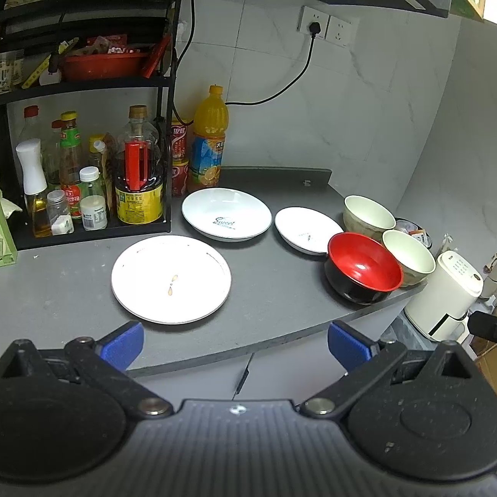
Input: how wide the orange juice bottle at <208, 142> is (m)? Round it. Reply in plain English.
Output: The real-world width of the orange juice bottle at <208, 142> is close to 0.07 m.
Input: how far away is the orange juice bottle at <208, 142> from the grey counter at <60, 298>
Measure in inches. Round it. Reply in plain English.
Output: The Euclidean distance from the grey counter at <60, 298> to the orange juice bottle at <208, 142> measures 18 in.
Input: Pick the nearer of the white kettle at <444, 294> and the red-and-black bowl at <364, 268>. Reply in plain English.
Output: The white kettle at <444, 294> and the red-and-black bowl at <364, 268> differ in depth, and the closer of them is the red-and-black bowl.
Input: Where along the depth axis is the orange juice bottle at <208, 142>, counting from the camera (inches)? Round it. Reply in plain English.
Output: The orange juice bottle at <208, 142> has a depth from the camera of 25 in.
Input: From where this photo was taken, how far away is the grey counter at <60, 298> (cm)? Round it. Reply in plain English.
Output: The camera is separated from the grey counter at <60, 298> by 42 cm.
